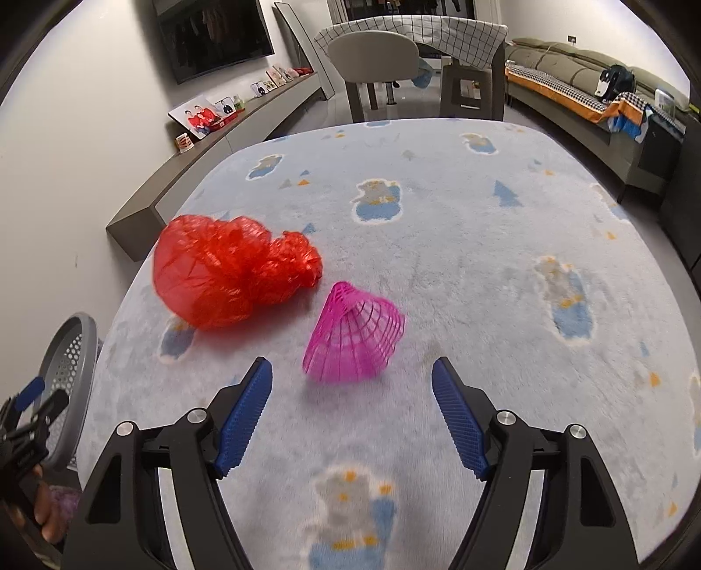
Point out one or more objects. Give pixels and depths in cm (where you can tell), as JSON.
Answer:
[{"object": "pink shuttlecock skirt", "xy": [355, 335], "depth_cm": 19.1}, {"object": "sofa", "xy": [591, 101]}, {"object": "crumpled red plastic bag", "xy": [228, 273], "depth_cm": 18.6}, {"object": "bin", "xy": [72, 350]}, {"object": "pale blue fleece table cover", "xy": [482, 262], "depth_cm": 20.9}, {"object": "chair", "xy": [373, 61]}]

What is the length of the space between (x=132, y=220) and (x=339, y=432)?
0.94 metres

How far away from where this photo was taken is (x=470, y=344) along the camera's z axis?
0.559ft

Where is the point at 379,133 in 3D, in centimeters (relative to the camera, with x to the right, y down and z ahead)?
(4.8, -29.1, 40.7)

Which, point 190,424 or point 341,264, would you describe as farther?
point 341,264

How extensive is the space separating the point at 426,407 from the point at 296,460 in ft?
0.29

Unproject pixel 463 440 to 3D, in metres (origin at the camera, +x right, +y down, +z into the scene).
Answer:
(0.038, 0.047, 0.076)

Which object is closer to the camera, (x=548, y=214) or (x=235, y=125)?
(x=548, y=214)

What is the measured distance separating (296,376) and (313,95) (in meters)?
3.25

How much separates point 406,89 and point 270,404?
3.48 meters

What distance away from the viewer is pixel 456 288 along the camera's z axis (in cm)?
19.9

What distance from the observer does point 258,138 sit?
1219 mm

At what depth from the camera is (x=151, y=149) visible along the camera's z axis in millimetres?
817

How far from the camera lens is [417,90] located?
2322mm

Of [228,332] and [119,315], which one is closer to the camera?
[228,332]

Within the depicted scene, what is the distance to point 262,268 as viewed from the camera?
187 mm

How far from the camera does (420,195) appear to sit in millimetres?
276

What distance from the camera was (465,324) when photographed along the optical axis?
18.0cm
